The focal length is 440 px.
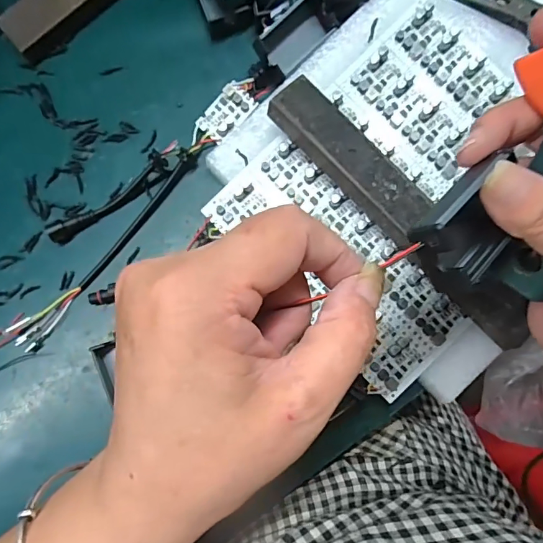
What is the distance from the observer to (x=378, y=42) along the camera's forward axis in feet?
1.040

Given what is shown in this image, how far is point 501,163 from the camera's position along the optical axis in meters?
0.164

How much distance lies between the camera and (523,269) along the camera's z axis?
0.195 meters

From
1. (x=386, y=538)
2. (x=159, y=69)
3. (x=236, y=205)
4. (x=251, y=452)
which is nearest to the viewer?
(x=251, y=452)

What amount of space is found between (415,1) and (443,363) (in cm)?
23.6

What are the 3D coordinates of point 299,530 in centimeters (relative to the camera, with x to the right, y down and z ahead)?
(1.7, 15.8, 24.6)

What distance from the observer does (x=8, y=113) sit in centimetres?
32.0

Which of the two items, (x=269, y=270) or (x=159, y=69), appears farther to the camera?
(x=159, y=69)

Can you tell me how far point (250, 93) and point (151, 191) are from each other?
0.095 metres

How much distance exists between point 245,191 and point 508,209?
165 mm

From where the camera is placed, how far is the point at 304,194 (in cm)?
29.7

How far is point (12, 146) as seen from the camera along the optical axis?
0.316m

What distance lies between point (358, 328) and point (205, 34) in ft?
0.912

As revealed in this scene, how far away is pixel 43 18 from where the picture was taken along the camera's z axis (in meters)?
0.317

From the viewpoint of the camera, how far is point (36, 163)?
315mm

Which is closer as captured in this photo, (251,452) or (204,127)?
(251,452)

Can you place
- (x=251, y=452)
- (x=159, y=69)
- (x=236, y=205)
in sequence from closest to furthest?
(x=251, y=452)
(x=236, y=205)
(x=159, y=69)

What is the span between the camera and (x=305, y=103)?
0.285 m

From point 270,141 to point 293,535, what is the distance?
0.251 m

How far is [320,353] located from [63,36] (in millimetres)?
312

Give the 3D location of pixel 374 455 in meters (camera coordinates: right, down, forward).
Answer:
(0.077, 0.138, 0.311)

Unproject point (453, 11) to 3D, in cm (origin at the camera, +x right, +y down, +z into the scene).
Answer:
(11.6, -16.3, 31.7)

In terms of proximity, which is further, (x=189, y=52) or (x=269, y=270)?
(x=189, y=52)
